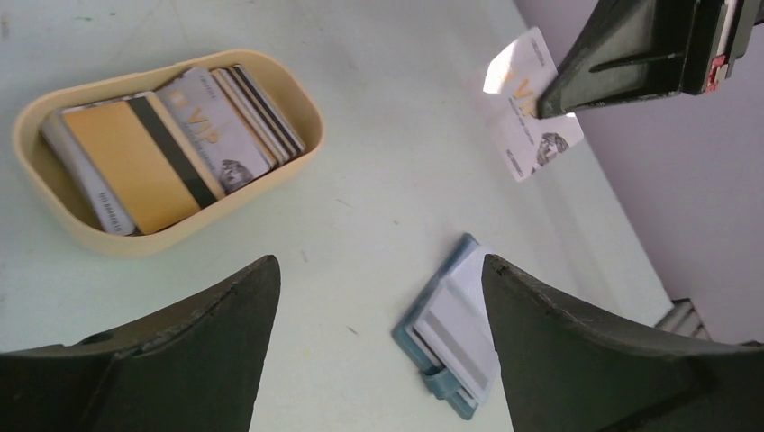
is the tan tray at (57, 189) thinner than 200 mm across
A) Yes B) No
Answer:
A
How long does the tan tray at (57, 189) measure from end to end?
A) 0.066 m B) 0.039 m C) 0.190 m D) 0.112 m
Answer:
C
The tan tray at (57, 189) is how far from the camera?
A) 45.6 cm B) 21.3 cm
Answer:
B
